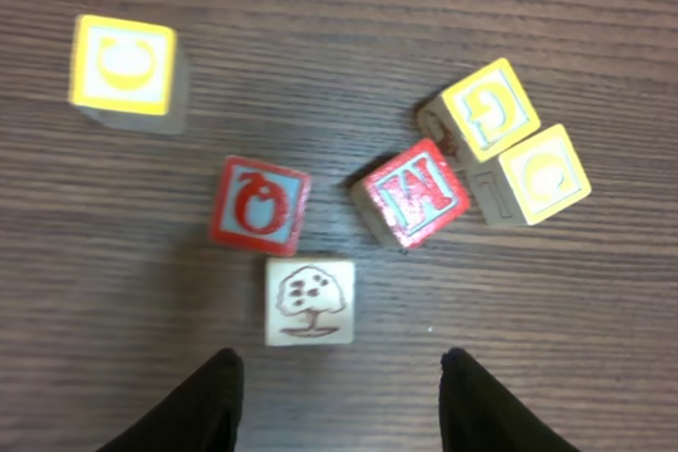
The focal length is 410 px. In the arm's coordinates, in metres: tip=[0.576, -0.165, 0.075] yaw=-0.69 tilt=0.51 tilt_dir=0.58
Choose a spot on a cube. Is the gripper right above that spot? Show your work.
Cube: pixel (411, 196)
Spot straight below the gripper: (311, 327)
Offset right in the image ~ 0.036 m
Offset up in the image ~ 0.046 m
Image right, in the arm's axes = (cos(yaw), sin(yaw)) = (cos(-0.69), sin(-0.69)) = (0.771, -0.637)
Image up, in the arm's axes = (-sin(yaw), cos(yaw)) = (0.637, 0.771)
Move = offset right * image right + offset up * image up = 0.036 * (0.771, -0.637) + 0.046 * (0.637, 0.771) = (0.057, 0.013) m
New position = tip + move = (0.576, -0.165) + (0.057, 0.013) = (0.633, -0.152) m
Length of the move = sqrt(0.057**2 + 0.013**2) = 0.058 m
Lined up (within 0.02 m)? 0.058 >= 0.02, so no
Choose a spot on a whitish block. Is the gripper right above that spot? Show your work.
Whitish block: pixel (310, 283)
Spot straight below the gripper: (311, 327)
Offset right in the image ~ 0.000 m
Offset up in the image ~ 0.016 m
Image right, in the arm's axes = (cos(yaw), sin(yaw)) = (cos(-0.69), sin(-0.69)) = (0.771, -0.637)
Image up, in the arm's axes = (-sin(yaw), cos(yaw)) = (0.637, 0.771)
Move = offset right * image right + offset up * image up = 0.000 * (0.771, -0.637) + 0.016 * (0.637, 0.771) = (0.010, 0.012) m
New position = tip + move = (0.576, -0.165) + (0.010, 0.012) = (0.586, -0.153) m
Length of the move = sqrt(0.010**2 + 0.012**2) = 0.016 m
Lined up (within 0.02 m)? 0.016 < 0.02, so yes
